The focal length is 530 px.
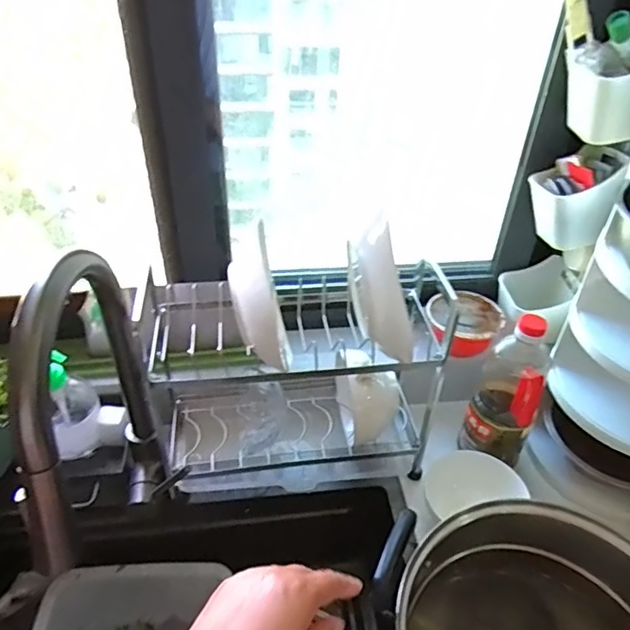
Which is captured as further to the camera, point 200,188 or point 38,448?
point 200,188

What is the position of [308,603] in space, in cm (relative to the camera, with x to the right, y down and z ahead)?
(-0.4, 19.6, 35.6)

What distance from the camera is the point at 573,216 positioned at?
0.68 meters

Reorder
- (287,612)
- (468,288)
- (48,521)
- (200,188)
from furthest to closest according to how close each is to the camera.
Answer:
(468,288), (200,188), (48,521), (287,612)

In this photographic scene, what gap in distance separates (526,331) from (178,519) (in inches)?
20.68

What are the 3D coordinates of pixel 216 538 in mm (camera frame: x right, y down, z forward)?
(-142, 325, 762)

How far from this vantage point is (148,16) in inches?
21.61

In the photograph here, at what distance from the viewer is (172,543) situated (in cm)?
74.1

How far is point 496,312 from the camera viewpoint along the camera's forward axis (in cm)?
83.3

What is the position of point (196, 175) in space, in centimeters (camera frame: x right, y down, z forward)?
(-15.4, -18.1, 68.1)

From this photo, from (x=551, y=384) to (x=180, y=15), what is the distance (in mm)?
662

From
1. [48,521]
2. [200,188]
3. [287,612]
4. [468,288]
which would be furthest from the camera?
[468,288]

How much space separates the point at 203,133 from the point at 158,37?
118 millimetres

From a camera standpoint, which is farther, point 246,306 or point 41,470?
point 246,306

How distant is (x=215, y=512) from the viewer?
741 mm

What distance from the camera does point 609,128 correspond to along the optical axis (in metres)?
0.61

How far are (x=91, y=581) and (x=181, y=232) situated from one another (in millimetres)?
487

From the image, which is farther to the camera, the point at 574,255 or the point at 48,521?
the point at 574,255

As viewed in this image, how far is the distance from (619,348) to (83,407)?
0.70 meters

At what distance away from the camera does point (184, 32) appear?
588 millimetres

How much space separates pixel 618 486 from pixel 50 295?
738mm

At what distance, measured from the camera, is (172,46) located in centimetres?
58.4

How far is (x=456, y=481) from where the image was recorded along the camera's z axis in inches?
26.21
